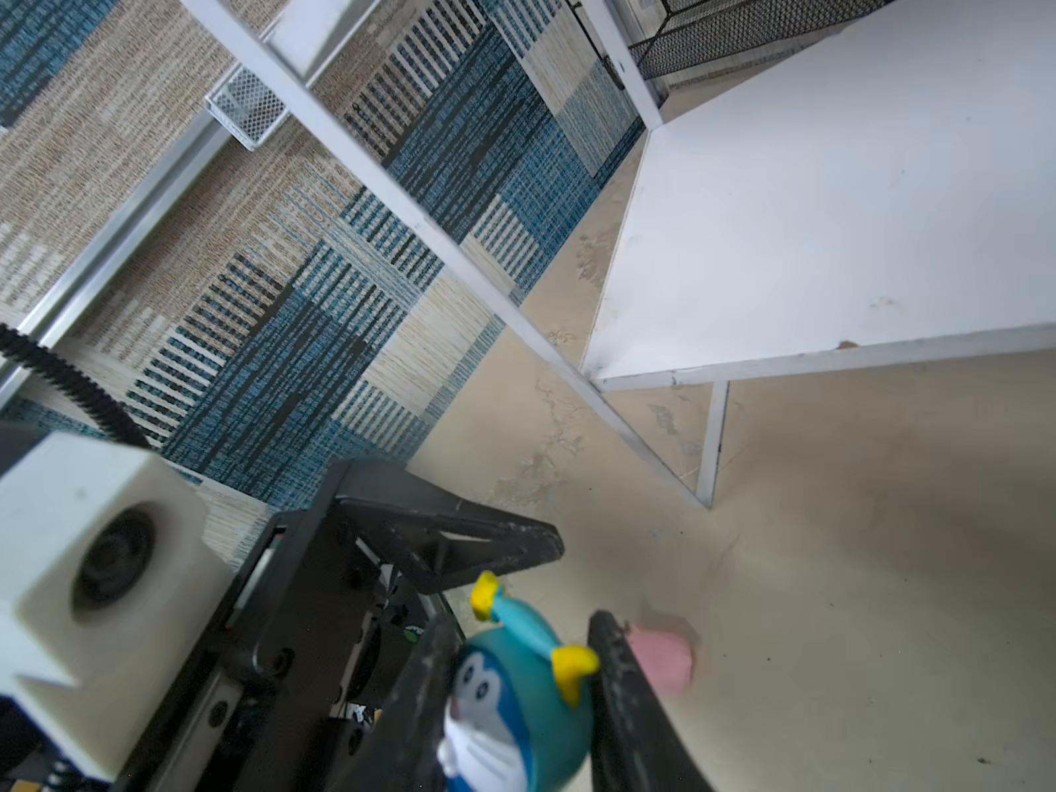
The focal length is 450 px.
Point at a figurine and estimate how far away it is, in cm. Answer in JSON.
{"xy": [522, 711], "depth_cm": 7.5}
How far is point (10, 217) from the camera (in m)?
0.43
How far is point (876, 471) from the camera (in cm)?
26.9
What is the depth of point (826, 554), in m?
0.27
